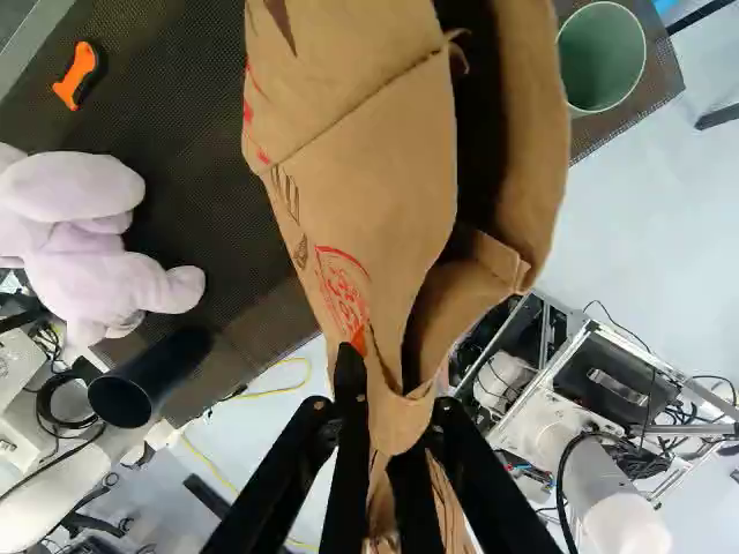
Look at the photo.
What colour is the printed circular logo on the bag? Red.
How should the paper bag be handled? Grip it gently to avoid tearing.
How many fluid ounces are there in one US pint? There are 16 US fluid ounces in one US pint.
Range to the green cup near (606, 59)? 26.5cm
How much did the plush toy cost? The price of the plush toy cannot be determined from the photo.
